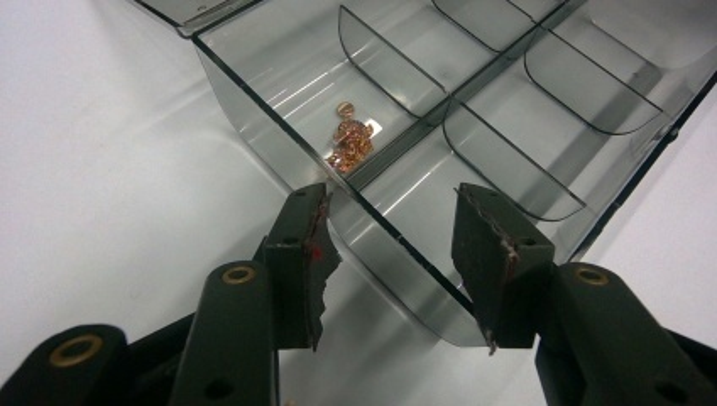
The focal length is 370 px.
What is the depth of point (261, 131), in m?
0.118
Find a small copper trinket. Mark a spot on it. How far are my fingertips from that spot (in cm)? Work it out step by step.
Where the fingertips would meet: at (391, 209), depth ≈ 11.2 cm
Small copper trinket: at (352, 146), depth ≈ 14.5 cm
Ahead = object depth − fingertip depth = 14.5 − 11.2 = 3.3 cm
Right of the fingertips ≈ -1.2 cm
Down from the fingertips ≈ -2.5 cm
Straight-line distance = √(ahead² + right² + down²) = √(3.3² + (-1.2)² + (-2.5)²) = 4.3 cm
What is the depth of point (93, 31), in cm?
16.6
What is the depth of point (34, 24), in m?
0.164
